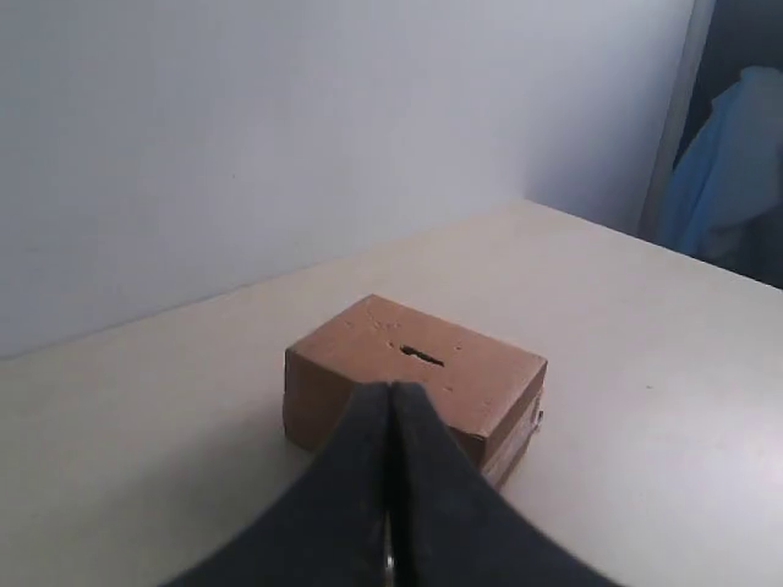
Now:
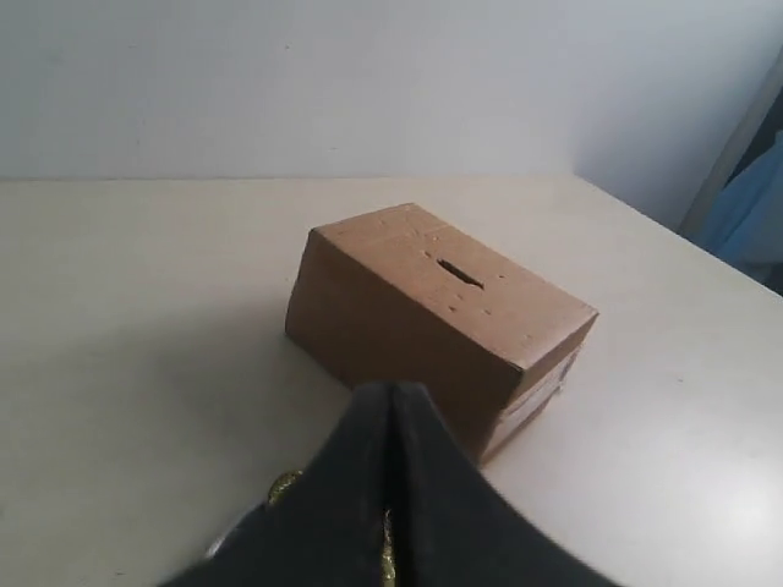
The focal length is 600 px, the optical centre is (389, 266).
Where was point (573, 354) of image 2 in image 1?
[535, 400]
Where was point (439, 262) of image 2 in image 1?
[402, 349]
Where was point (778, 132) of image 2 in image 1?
[712, 101]
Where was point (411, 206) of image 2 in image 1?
[371, 297]
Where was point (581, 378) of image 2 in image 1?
[557, 410]
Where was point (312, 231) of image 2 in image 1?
[288, 350]
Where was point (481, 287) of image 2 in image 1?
[441, 365]
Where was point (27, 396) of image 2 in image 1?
[77, 561]
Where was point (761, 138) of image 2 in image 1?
[698, 111]
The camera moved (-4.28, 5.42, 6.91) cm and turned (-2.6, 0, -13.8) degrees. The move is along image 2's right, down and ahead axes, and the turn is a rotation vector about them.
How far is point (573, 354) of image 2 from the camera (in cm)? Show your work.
In image 1: (535, 400)
Lens distortion: small
Without the rotation = (535, 400) rotated by (2.6, 0, 13.8) degrees = (501, 402)
Parallax in x = 501 − 573 = -72 px
Pixels from centre = 501 − 389 = 112 px
Depth = (focal length × move right − pixels from centre × move ahead) / parallax = (600 × (-4.28) − 112 × 6.91) / (-72) = (-2568 − 773.92) / (-72) = -3341.92 / (-72) = 46.4 cm
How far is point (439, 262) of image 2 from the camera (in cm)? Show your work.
In image 1: (402, 349)
Lens distortion: small
Without the rotation = (402, 349) rotated by (2.6, 0, 13.8) degrees = (385, 322)
Parallax in y = 322 − 262 = 60 px
Pixels from centre = 322 − 266 = 56 px
Depth = (focal length × move down − pixels from centre × move ahead) / parallax = (600 × 5.42 − 56 × 6.91) / 60 = (3252 − 386.96) / 60 = 2865.04 / 60 = 47.8 cm
